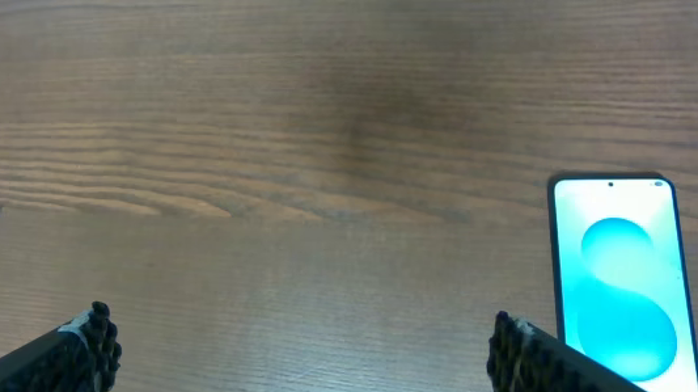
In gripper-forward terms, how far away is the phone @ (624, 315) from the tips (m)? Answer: Still 0.136 meters.
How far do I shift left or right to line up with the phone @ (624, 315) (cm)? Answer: For the phone @ (624, 315): 20.3 centimeters to the right.
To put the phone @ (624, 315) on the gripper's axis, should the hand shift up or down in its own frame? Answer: In gripper coordinates, pointing straight at the phone @ (624, 315) requires the gripper to move down.
